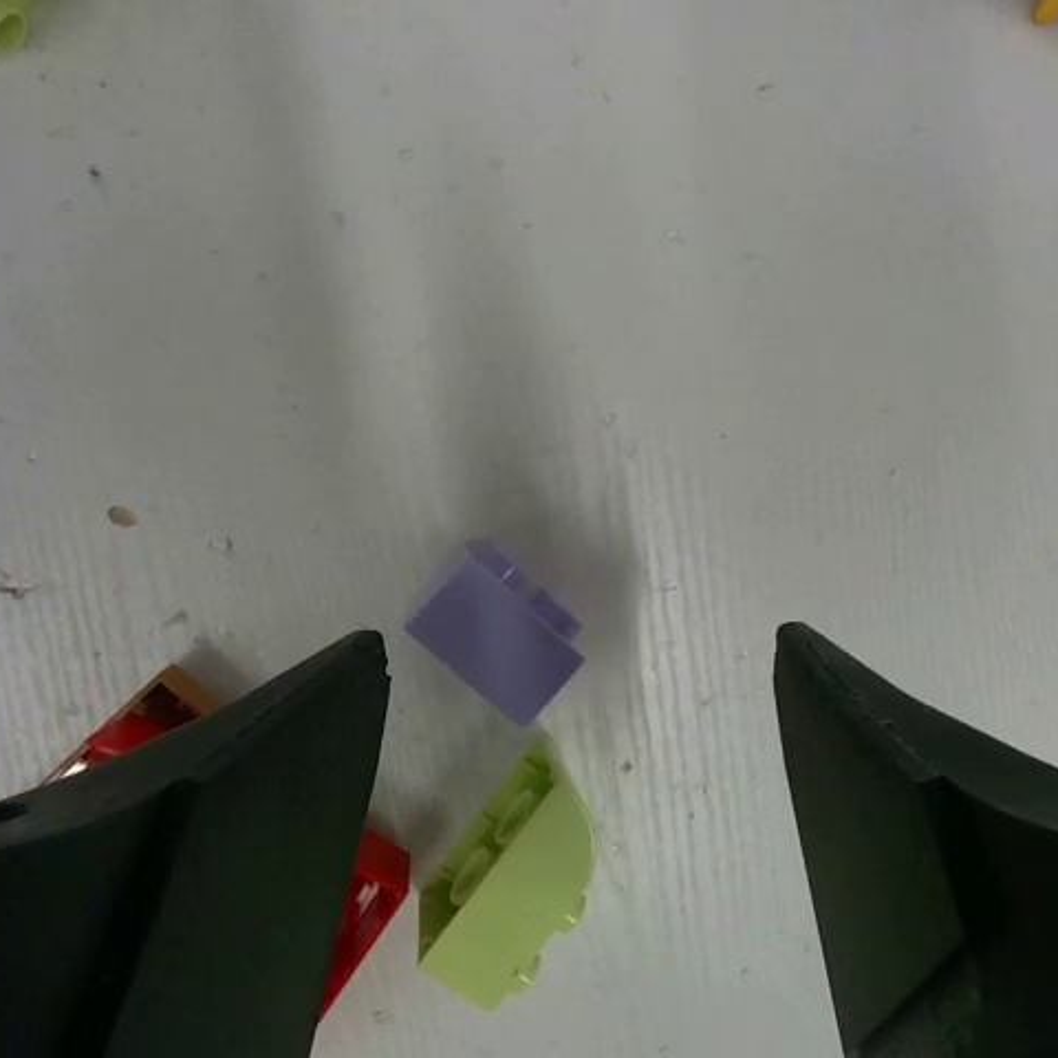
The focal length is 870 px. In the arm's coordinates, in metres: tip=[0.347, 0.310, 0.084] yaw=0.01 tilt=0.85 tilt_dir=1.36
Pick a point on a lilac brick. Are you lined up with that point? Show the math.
Lilac brick: pixel (497, 633)
Where the gripper would land, going straight down: (554, 625)
Error right in the image ≈ -0.011 m
Error up in the image ≈ -0.001 m
Image right, in the arm's axes = (cos(yaw), sin(yaw)) = (cos(0.01), sin(0.01)) = (1.000, 0.010)
Image up, in the arm's axes = (-sin(yaw), cos(yaw)) = (-0.010, 1.000)
Move = error right × image right + error up × image up = -0.011 × (1.000, 0.010) + (-0.001) × (-0.010, 1.000) = (-0.011, -0.001) m
Target = tip + move = (0.347, 0.310) + (-0.011, -0.001) = (0.336, 0.309) m
Distance to move = √((-0.011)² + (-0.001)²) = 0.011 m
Lined up (within 0.02 m)? 0.011 < 0.02, so yes
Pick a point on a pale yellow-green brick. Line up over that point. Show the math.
Pale yellow-green brick: pixel (508, 869)
Where the gripper would land, going straight down: (554, 625)
Error right in the image ≈ -0.010 m
Error up in the image ≈ -0.050 m
Image right, in the arm's axes = (cos(yaw), sin(yaw)) = (cos(0.01), sin(0.01)) = (1.000, 0.010)
Image up, in the arm's axes = (-sin(yaw), cos(yaw)) = (-0.010, 1.000)
Move = error right × image right + error up × image up = -0.010 × (1.000, 0.010) + (-0.050) × (-0.010, 1.000) = (-0.009, -0.050) m
Target = tip + move = (0.347, 0.310) + (-0.009, -0.050) = (0.338, 0.260) m
Distance to move = √((-0.009)² + (-0.050)²) = 0.051 m
Already lined up (within 0.02 m)? 0.051 ≥ 0.02, so no
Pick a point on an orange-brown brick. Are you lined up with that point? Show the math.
Orange-brown brick: pixel (162, 697)
Where the gripper would land, going straight down: (554, 625)
Error right in the image ≈ -0.078 m
Error up in the image ≈ -0.014 m
Image right, in the arm's axes = (cos(yaw), sin(yaw)) = (cos(0.01), sin(0.01)) = (1.000, 0.010)
Image up, in the arm's axes = (-sin(yaw), cos(yaw)) = (-0.010, 1.000)
Move = error right × image right + error up × image up = -0.078 × (1.000, 0.010) + (-0.014) × (-0.010, 1.000) = (-0.078, -0.015) m
Target = tip + move = (0.347, 0.310) + (-0.078, -0.015) = (0.269, 0.295) m
Distance to move = √((-0.078)² + (-0.015)²) = 0.079 m
Lined up (within 0.02 m)? 0.079 ≥ 0.02, so no
